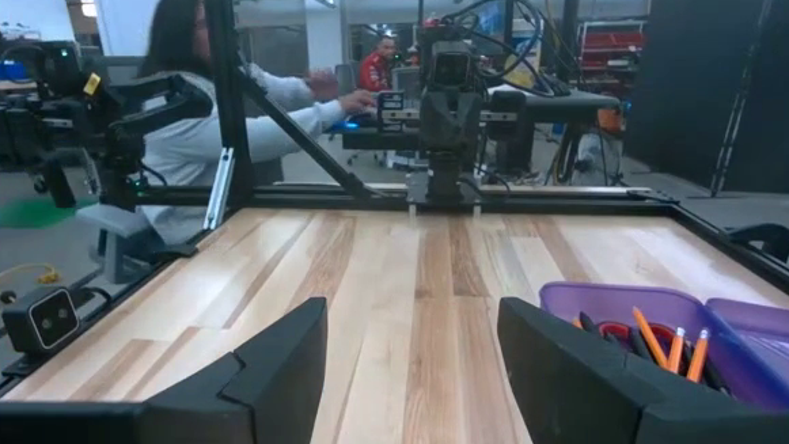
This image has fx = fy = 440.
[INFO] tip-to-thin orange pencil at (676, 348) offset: Right 23 cm, down 15 cm and forward 20 cm
